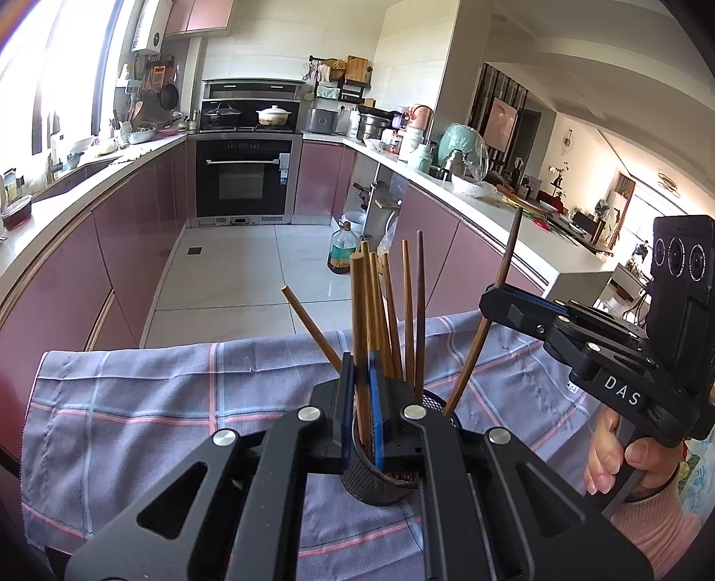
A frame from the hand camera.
How far does the camera sit from point (x=170, y=320)? Roughly is fine. -> 119 centimetres
Quick one: depth of point (x=353, y=101)? Roughly is fine. -> 219 centimetres
i need the depth for point (x=324, y=135)
Roughly is fine. -> 192 centimetres
I want to know how far point (x=446, y=357) is from the camera. Roughly is fine. -> 39 centimetres
Any idea how far point (x=353, y=101) is from point (x=283, y=258)? Roughly is fine. -> 169 centimetres
How much further away from here is point (x=283, y=258) than point (x=489, y=187)? Roughly is fine. -> 92 centimetres
Taking 100 centimetres as the threshold, is point (x=264, y=102) beyond it from the camera? Answer yes or no. -> Yes
